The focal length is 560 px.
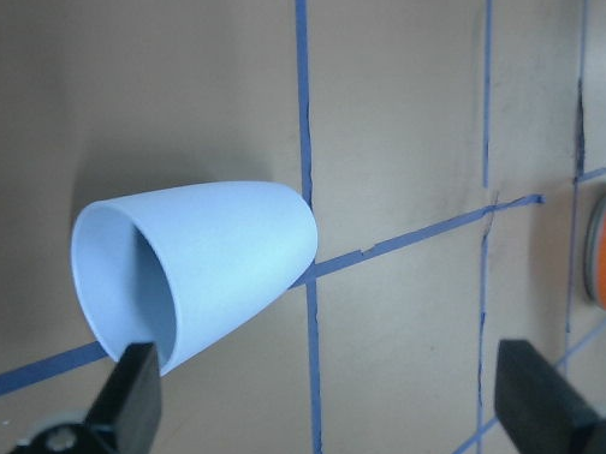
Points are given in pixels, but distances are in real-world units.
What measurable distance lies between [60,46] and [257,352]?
0.204m

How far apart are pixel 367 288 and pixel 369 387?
7.9 cm

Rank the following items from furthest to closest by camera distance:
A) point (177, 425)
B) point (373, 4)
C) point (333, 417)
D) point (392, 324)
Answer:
point (392, 324) > point (333, 417) > point (373, 4) > point (177, 425)

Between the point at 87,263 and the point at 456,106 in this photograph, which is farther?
the point at 456,106

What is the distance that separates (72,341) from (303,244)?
0.118 meters

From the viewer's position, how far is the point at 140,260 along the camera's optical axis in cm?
26.3

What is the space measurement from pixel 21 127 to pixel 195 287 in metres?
0.102

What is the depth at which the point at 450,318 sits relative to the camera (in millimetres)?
516

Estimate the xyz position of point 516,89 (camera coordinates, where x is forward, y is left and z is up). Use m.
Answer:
(0.554, -0.209, 0.135)

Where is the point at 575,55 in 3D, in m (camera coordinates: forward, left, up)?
(0.649, -0.312, 0.197)

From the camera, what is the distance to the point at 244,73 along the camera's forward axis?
312 millimetres

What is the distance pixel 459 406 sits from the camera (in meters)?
0.551

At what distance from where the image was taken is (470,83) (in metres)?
0.491

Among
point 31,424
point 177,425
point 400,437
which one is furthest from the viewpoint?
point 400,437

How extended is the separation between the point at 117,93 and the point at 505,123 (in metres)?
0.405

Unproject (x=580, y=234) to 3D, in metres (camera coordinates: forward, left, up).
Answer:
(0.737, -0.358, -0.010)

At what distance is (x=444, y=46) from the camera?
1.488 feet

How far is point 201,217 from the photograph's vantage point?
231 mm

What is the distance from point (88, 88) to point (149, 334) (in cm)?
11.6

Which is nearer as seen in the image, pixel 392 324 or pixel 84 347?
pixel 84 347

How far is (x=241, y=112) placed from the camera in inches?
12.35

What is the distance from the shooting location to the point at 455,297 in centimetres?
51.8

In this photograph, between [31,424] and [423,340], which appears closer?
[31,424]
